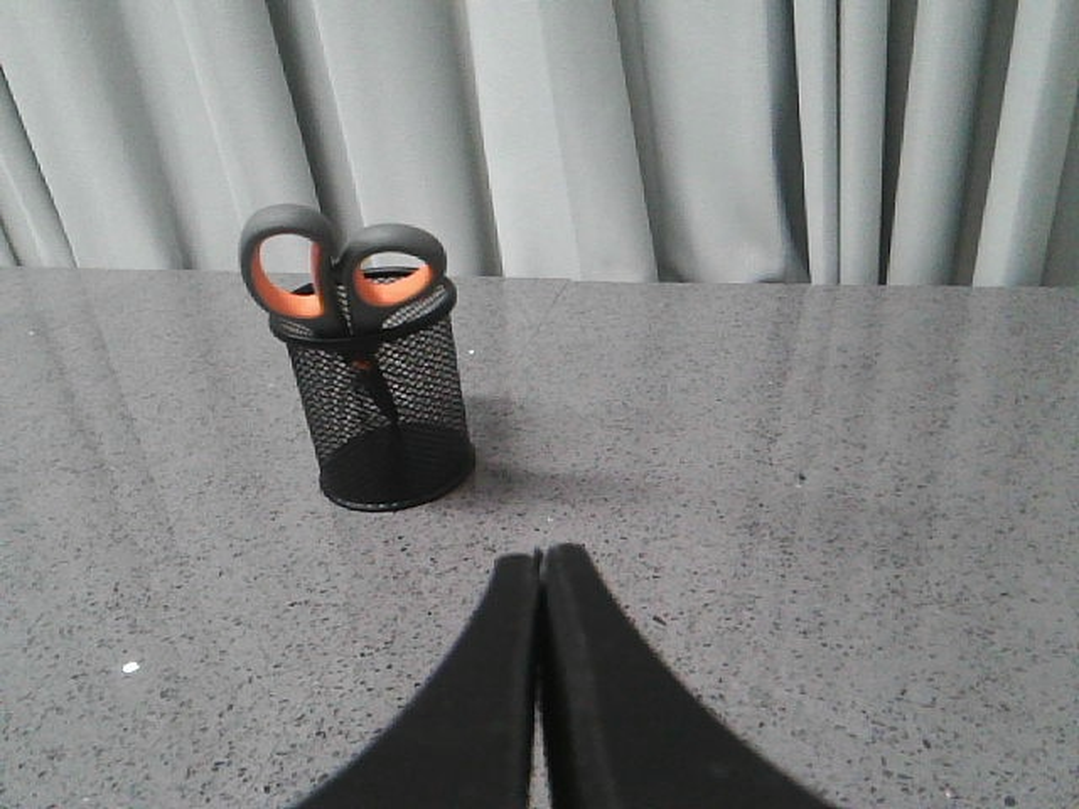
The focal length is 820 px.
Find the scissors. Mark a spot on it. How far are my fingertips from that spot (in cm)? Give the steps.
Where the fingertips would meet: pixel (550, 611), depth ~ 11.7 cm
Scissors: pixel (316, 316), depth ~ 34.6 cm
Ahead = object depth - fingertip depth = 34.6 - 11.7 = 22.9 cm
Right of the fingertips ~ -9.7 cm
Down from the fingertips ~ -6.2 cm
Distance = sqrt(ahead**2 + right**2 + down**2) = sqrt(22.9**2 + (-9.7)**2 + (-6.2)**2) = 25.6 cm
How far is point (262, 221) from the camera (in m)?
0.292
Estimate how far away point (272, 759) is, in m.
0.286
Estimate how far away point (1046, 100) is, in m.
0.539
